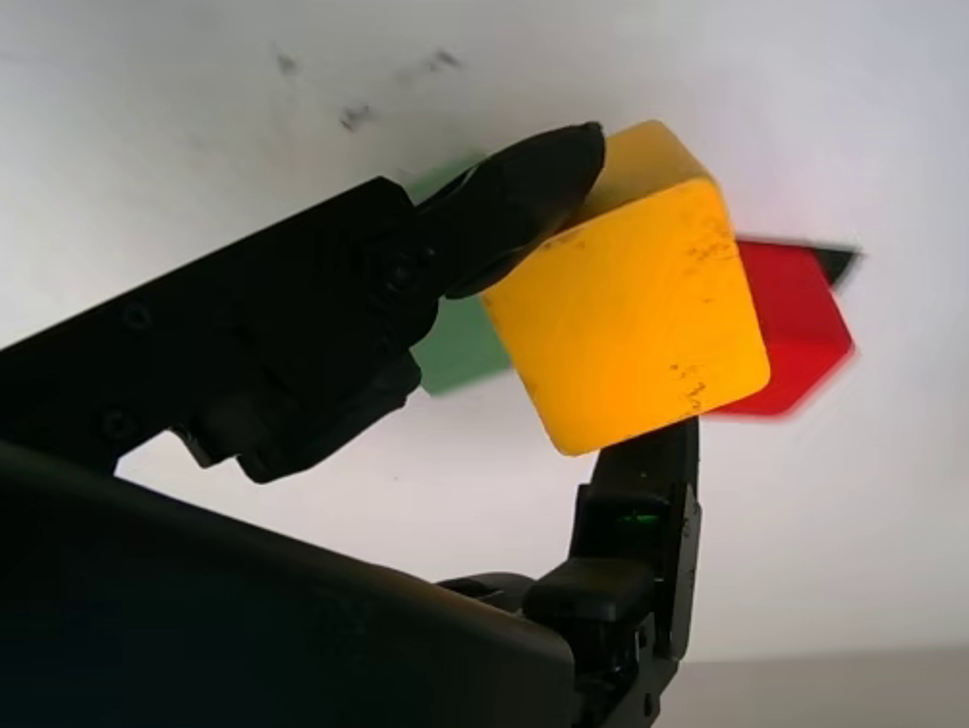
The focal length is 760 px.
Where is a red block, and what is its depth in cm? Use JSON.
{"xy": [807, 338], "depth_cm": 25.8}
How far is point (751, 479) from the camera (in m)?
0.46
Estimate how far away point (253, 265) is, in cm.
8.1
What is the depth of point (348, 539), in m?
0.46
